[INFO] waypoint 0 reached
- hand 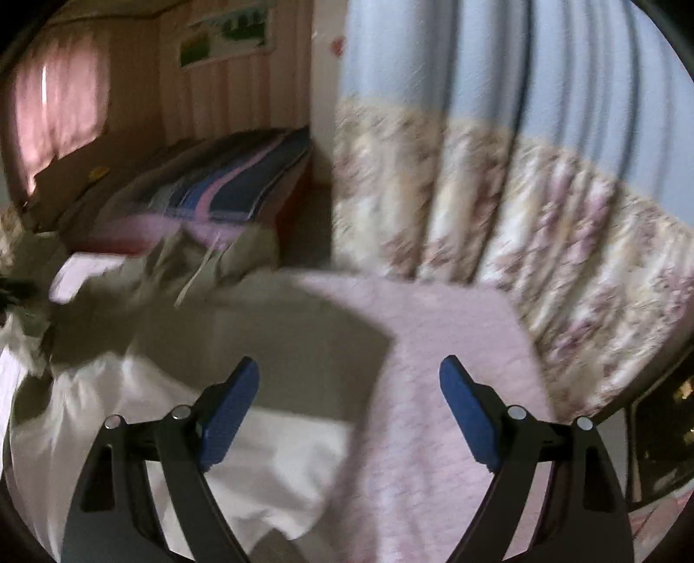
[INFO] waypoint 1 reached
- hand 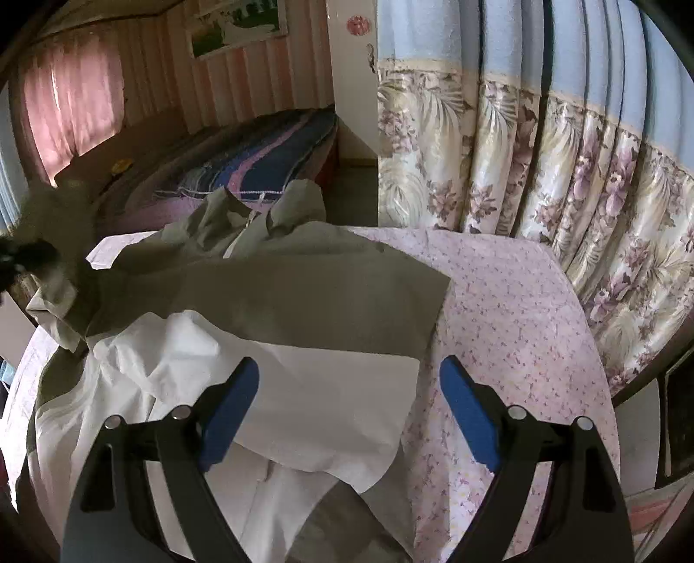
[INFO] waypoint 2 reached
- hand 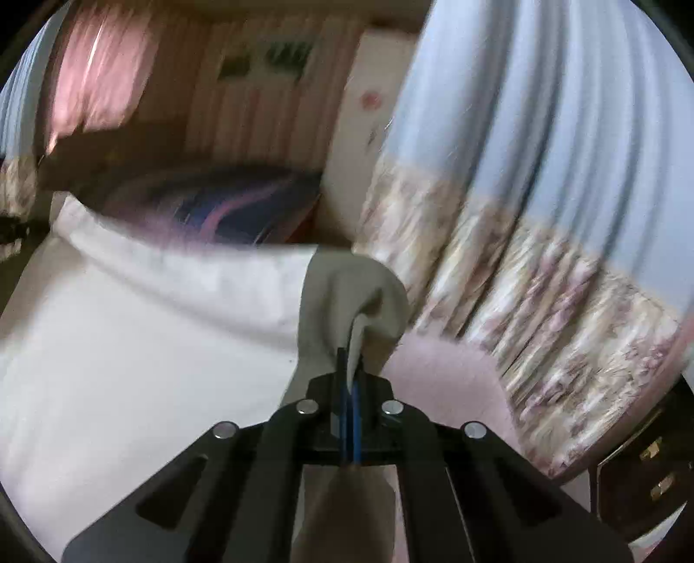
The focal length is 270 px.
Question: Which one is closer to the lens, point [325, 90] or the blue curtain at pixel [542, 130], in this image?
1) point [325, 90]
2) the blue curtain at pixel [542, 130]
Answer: 2

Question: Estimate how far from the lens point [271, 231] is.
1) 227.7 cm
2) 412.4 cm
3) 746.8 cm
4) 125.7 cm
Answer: 4

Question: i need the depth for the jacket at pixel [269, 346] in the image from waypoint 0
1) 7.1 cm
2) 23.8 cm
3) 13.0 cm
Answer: 2

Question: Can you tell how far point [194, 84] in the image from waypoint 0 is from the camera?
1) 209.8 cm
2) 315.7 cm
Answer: 1

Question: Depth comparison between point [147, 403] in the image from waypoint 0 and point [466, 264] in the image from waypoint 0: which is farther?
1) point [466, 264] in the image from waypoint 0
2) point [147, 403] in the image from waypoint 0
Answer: 1

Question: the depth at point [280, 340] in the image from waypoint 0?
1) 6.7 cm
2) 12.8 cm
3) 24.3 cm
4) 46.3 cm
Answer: 3

